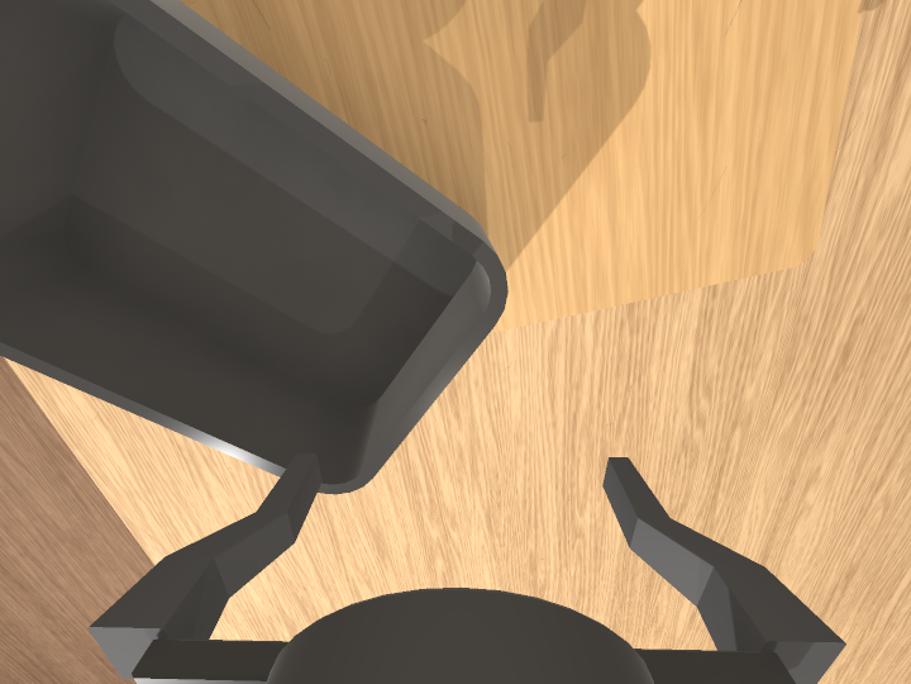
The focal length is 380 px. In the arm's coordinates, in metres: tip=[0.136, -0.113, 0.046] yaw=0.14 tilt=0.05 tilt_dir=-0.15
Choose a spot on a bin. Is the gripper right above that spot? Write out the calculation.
Bin: pixel (222, 243)
Spot straight below the gripper: (452, 322)
Offset right in the image ~ -0.118 m
Offset up in the image ~ 0.047 m
Image right, in the arm's axes = (cos(yaw), sin(yaw)) = (cos(0.14), sin(0.14)) = (0.990, 0.140)
Image up, in the arm's axes = (-sin(yaw), cos(yaw)) = (-0.140, 0.990)
Move = offset right * image right + offset up * image up = -0.118 * (0.990, 0.140) + 0.047 * (-0.140, 0.990) = (-0.123, 0.030) m
Target = tip + move = (0.136, -0.113) + (-0.123, 0.030) = (0.013, -0.083) m
Distance to move = sqrt((-0.123)**2 + 0.030**2) = 0.127 m
Lined up (within 0.02 m)? 0.127 >= 0.02, so no
